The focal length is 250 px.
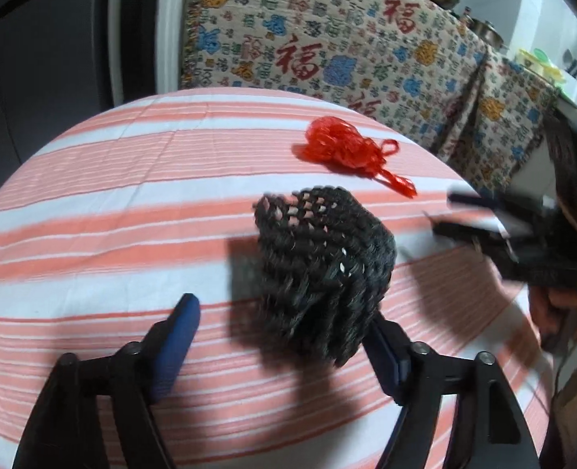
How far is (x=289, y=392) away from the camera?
108 mm

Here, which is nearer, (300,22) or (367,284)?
(367,284)

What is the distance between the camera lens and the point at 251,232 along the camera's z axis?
16.6 centimetres

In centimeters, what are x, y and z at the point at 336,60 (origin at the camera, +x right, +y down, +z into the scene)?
(13.4, -46.1, 54.3)

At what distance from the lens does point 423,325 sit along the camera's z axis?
0.488ft

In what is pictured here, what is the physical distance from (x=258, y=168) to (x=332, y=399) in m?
0.18

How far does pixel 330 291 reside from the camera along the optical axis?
7.9 cm

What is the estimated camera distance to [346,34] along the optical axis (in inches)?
18.93

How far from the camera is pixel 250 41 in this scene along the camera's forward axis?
0.47 meters

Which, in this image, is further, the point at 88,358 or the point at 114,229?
the point at 114,229

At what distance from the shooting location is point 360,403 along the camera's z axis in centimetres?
11.0

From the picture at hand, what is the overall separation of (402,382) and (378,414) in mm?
68

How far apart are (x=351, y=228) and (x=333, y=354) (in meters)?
0.05

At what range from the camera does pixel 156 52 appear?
391 mm

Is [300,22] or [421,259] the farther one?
[300,22]

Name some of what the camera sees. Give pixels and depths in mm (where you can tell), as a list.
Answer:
- striped tablecloth (114, 215): 148 mm
- black foam fruit net (324, 268)

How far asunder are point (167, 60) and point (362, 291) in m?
0.62

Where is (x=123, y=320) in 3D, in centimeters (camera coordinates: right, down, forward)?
(-8.8, 4.7, 10.9)
